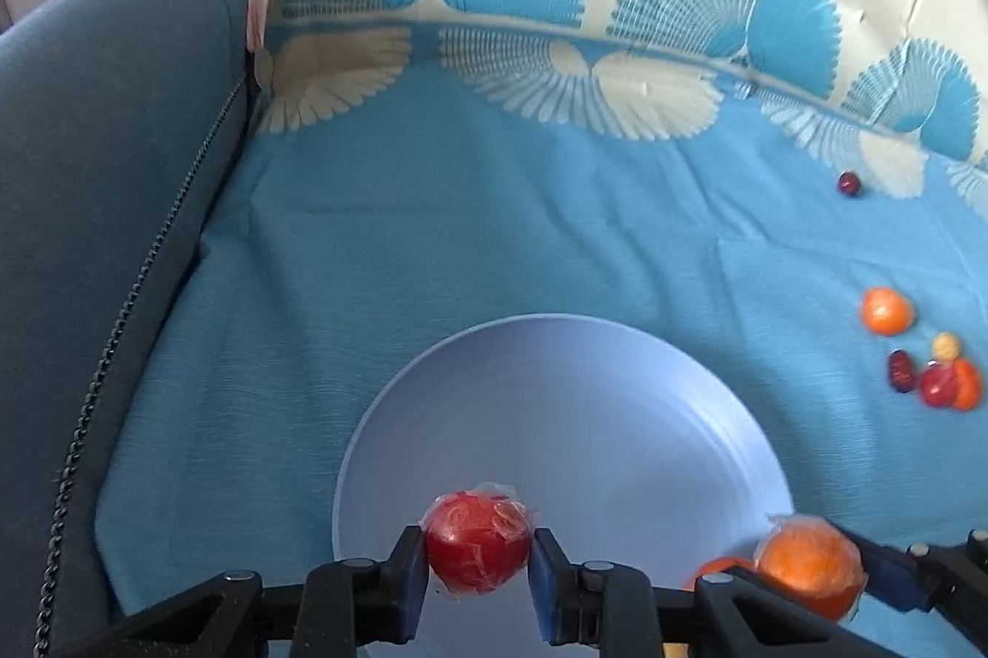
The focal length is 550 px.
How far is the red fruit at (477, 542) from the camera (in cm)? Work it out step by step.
Real size ≈ 2.7 cm
Edges: (477, 492), (477, 593)
Size in the image = 593 - 492 = 101 px
Distance = focal length × real size / size in the image = 550 × 2.7 / 101 = 14.7 cm
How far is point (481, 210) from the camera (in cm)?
32.8
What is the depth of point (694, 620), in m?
0.09
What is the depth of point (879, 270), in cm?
34.4
